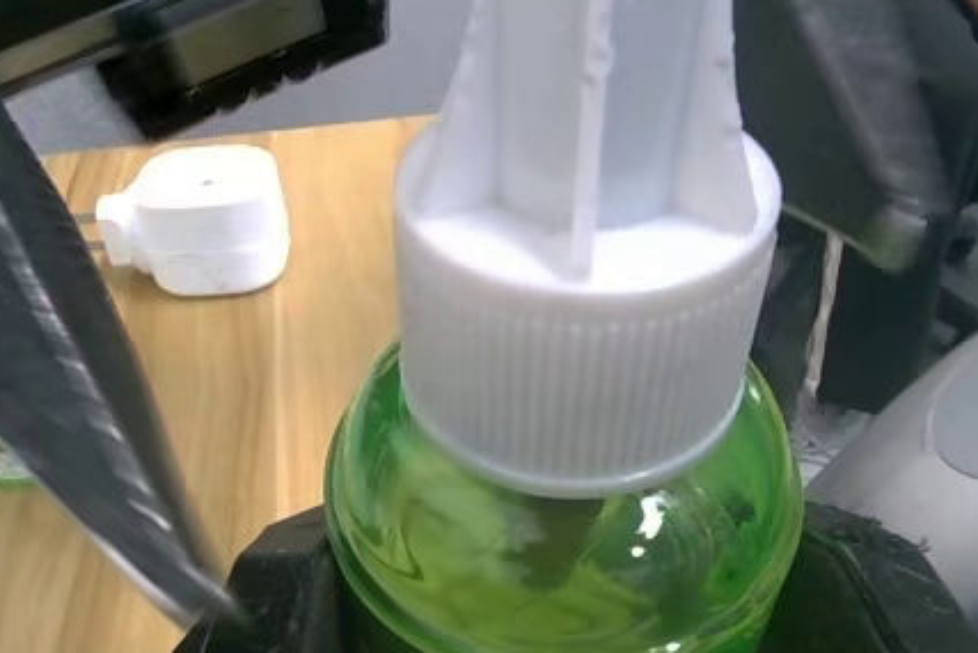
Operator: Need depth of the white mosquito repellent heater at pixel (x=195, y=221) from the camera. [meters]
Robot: Approximately 0.358m.
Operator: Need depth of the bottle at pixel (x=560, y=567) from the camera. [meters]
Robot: Approximately 0.067m.
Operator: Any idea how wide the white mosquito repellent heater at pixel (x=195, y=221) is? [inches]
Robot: Looks like 3.0in.
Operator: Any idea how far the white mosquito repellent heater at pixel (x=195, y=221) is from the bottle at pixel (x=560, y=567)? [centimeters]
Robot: Somewhere around 32.9cm.
